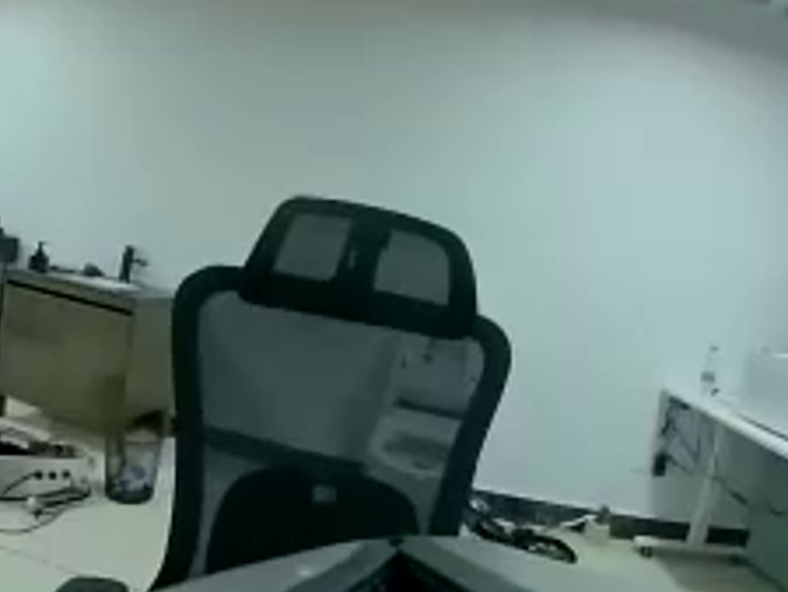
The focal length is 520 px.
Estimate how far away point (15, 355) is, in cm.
214.5
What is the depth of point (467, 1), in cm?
222.4
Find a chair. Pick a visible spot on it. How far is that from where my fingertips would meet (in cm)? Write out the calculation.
Where the fingertips would meet: at (415, 528), depth ≈ 11.0 cm
Chair: at (330, 383), depth ≈ 73.2 cm
Forward = object depth - fingertip depth = 73.2 - 11.0 = 62.2 cm
Right of the fingertips ≈ -7.6 cm
Down from the fingertips ≈ 8.4 cm
Straight-line distance = √(forward² + right² + down²) = √(62.2² + (-7.6)² + 8.4²) = 63.2 cm
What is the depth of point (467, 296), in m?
0.752
